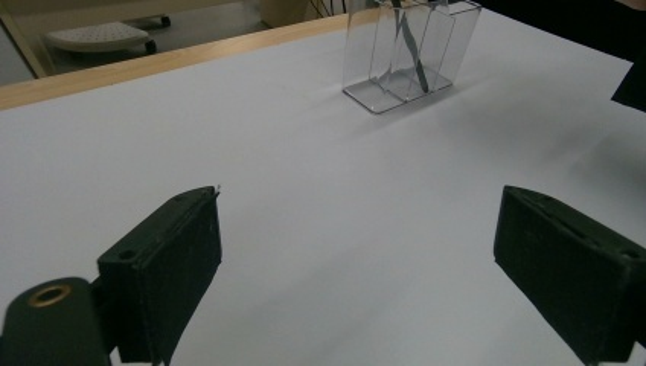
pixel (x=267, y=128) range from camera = 12.0in
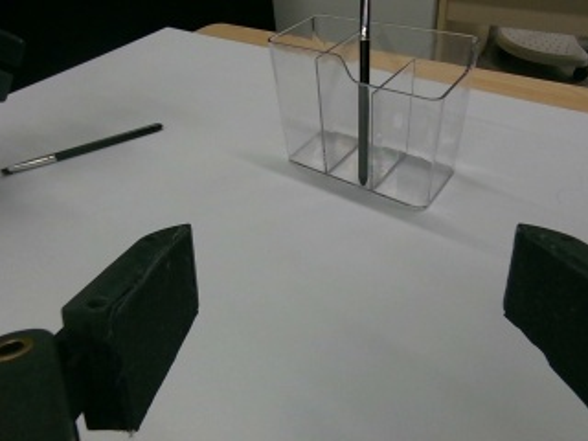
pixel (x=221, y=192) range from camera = 12.6in
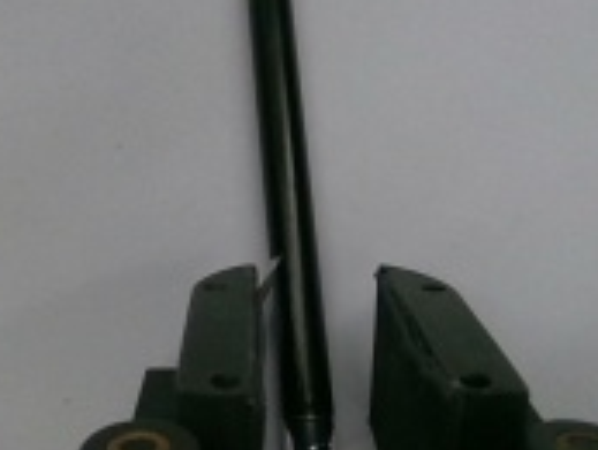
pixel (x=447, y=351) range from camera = 3.0in
